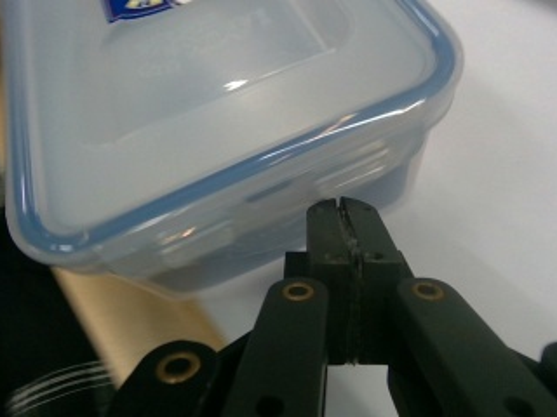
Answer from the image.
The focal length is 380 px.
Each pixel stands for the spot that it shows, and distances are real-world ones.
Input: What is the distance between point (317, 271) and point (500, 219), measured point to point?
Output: Around 0.099 meters, point to point.
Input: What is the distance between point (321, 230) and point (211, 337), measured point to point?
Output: Around 0.083 meters, point to point.
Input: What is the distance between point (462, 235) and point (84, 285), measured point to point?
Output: Around 0.170 meters, point to point.
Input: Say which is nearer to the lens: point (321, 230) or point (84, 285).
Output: The closer one is point (321, 230).
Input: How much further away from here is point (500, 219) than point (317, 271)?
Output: Looks like 0.061 meters.
